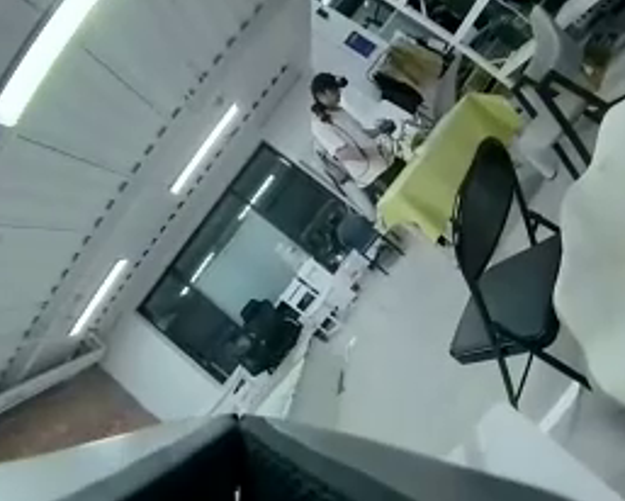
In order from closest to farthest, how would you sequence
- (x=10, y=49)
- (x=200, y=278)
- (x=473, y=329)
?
(x=473, y=329) < (x=10, y=49) < (x=200, y=278)

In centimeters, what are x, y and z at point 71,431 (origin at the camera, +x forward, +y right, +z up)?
(380.3, -297.4, -239.8)

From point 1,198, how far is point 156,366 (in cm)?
335.5

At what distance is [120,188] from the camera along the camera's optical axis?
3.64 meters

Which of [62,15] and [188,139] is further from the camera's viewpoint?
[188,139]

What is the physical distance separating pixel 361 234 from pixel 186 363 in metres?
2.97

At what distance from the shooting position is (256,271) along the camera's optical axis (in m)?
4.91

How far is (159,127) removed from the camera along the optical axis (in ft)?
11.64

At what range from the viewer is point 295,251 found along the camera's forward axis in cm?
494.3

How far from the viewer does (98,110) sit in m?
2.54

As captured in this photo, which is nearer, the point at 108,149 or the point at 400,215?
the point at 400,215

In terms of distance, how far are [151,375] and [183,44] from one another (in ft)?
14.11

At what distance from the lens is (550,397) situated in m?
1.23

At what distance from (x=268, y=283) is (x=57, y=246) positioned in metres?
2.70

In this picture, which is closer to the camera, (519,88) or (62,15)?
(62,15)

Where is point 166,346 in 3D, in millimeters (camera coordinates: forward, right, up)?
(4775, -2000, -1374)

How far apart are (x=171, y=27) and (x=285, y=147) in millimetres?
2543

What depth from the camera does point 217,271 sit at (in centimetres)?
488.1

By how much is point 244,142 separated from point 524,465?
483.3 cm

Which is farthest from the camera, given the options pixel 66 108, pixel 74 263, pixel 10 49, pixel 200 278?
pixel 200 278

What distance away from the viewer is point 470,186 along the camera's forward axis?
34.66 inches

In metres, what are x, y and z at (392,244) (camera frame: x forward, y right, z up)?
(4.902, 1.063, 0.077)

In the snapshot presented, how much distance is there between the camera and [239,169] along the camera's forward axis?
492.6 centimetres
